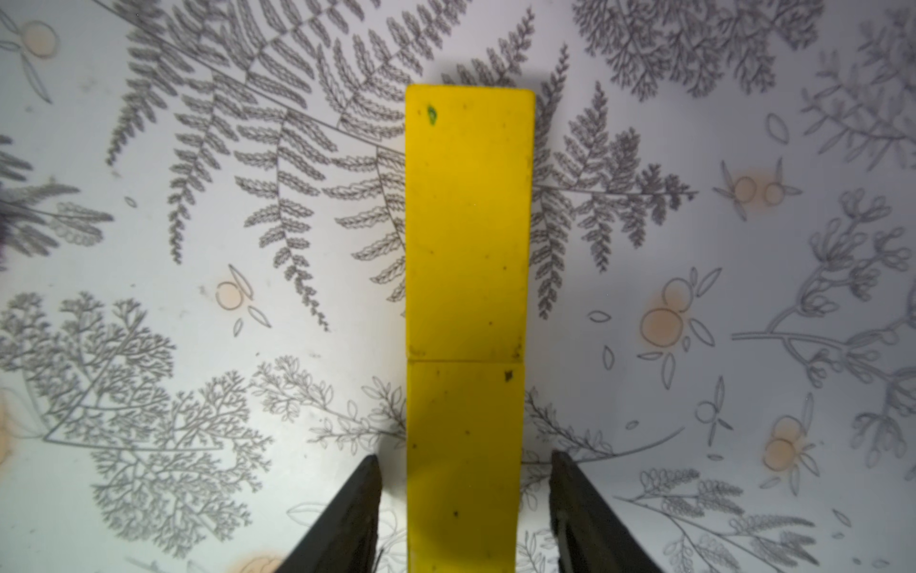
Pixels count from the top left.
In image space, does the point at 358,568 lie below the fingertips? Yes.
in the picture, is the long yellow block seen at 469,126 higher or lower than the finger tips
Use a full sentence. The long yellow block seen at 469,126 is higher in the picture.
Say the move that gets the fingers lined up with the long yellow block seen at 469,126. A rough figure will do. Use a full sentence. Lining the jaws up with the long yellow block seen at 469,126 requires a translation of 1 mm to the right and 86 mm up.
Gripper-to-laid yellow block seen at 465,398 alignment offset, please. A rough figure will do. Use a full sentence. Along its own axes, the gripper should go toward the laid yellow block seen at 465,398 by 0 mm to the right and 27 mm up.
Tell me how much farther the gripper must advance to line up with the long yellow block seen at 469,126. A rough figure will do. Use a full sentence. Measured along the approach axis, the fingertips are short of the long yellow block seen at 469,126 by 20 mm.
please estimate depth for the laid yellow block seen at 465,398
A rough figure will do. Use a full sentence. Relative to the camera, the laid yellow block seen at 465,398 sits at a depth of 84 mm.
